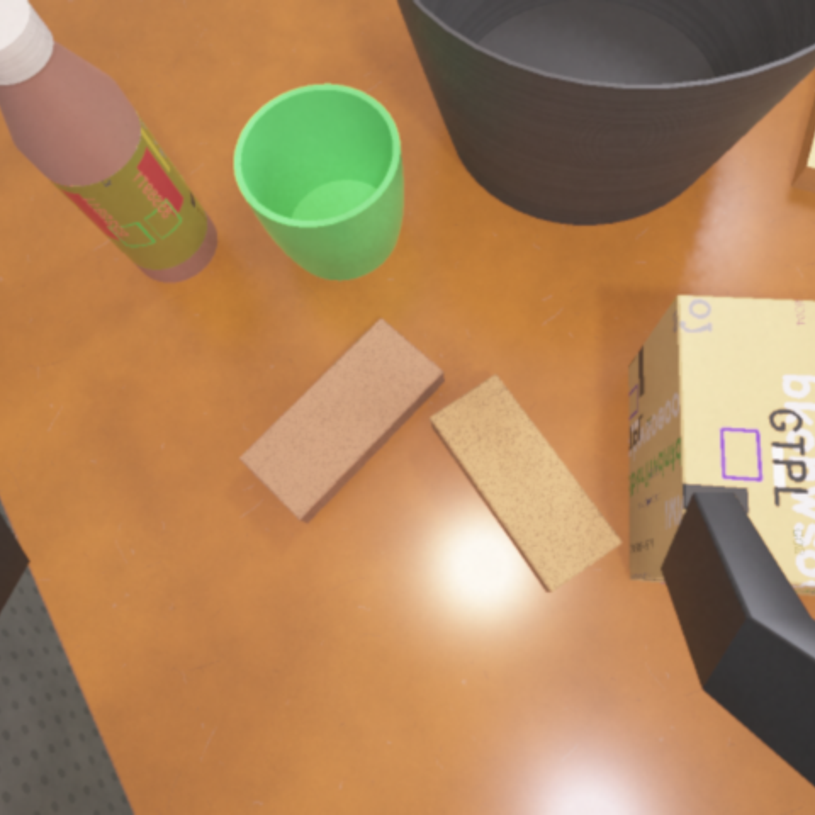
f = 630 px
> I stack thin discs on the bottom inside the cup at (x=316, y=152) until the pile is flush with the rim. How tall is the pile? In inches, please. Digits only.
2.4
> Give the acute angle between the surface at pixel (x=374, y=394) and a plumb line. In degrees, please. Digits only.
90
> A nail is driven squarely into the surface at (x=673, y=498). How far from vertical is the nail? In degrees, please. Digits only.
90
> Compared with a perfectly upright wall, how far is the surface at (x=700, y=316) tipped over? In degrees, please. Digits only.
90
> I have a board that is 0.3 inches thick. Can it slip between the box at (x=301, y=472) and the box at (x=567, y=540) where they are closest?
yes
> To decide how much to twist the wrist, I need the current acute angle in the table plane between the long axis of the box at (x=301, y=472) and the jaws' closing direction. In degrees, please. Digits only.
47
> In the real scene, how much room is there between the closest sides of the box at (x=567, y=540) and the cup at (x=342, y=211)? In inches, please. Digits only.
3.4
